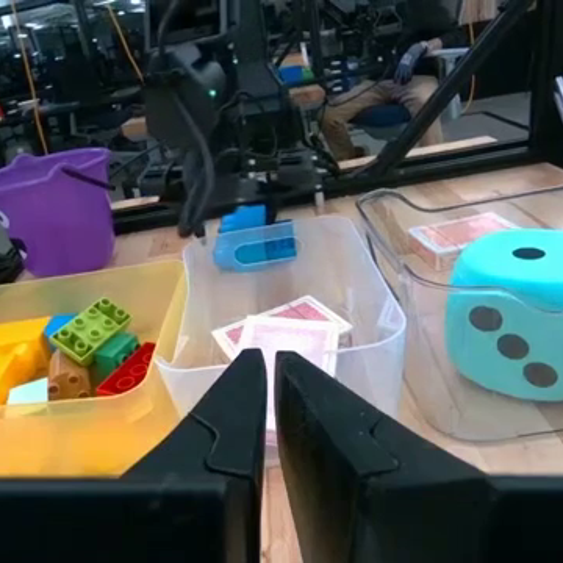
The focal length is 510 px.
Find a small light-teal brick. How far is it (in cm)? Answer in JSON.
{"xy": [119, 346], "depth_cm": 40.3}
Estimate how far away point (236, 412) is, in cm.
7.5
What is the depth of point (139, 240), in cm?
72.0
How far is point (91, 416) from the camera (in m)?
0.29
